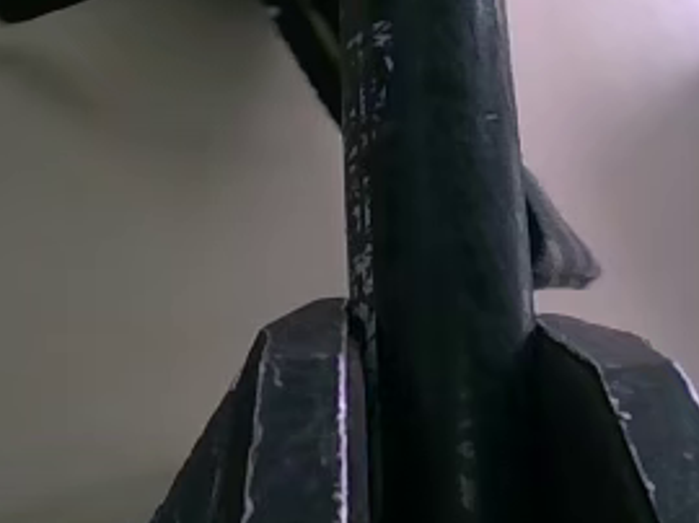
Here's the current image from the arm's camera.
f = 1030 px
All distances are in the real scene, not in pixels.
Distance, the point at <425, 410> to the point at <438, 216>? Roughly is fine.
2 cm
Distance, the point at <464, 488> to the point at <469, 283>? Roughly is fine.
2 cm
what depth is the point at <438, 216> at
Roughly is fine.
9 cm
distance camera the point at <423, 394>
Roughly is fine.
8 cm
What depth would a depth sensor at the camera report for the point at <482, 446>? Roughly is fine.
8 cm
